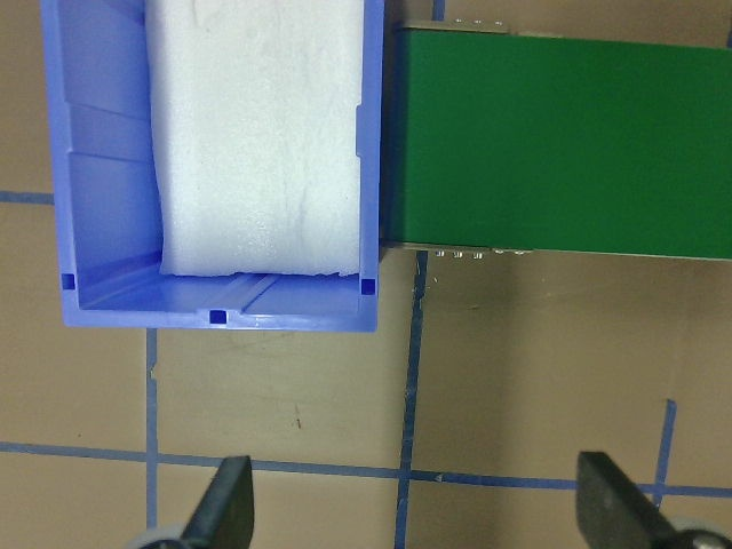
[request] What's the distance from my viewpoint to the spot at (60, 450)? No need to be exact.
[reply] Looks like 20 inches.
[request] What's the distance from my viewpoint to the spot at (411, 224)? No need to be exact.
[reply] Looks like 16 inches.
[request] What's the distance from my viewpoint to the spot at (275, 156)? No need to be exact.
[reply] Looks like 16 inches.
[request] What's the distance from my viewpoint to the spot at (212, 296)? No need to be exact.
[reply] Looks like 14 inches.
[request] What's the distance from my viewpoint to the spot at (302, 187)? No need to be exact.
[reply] Looks like 16 inches.
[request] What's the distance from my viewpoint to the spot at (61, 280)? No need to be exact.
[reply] Looks like 13 inches.
